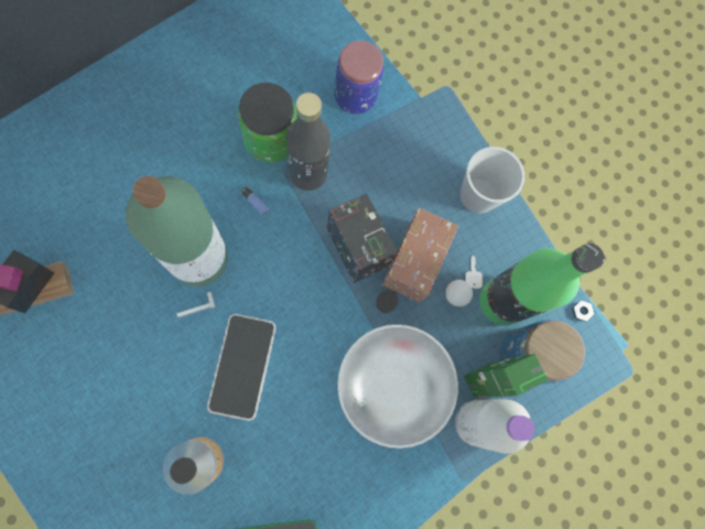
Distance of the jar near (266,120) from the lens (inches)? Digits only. 34.4
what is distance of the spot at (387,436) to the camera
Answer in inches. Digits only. 34.5
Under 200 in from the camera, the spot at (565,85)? Yes.
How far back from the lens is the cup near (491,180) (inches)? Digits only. 38.7
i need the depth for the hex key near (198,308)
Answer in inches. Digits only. 36.0
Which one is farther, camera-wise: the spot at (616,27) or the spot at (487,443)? spot at (616,27)
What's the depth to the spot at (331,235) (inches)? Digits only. 37.3
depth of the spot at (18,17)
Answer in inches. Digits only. 32.4
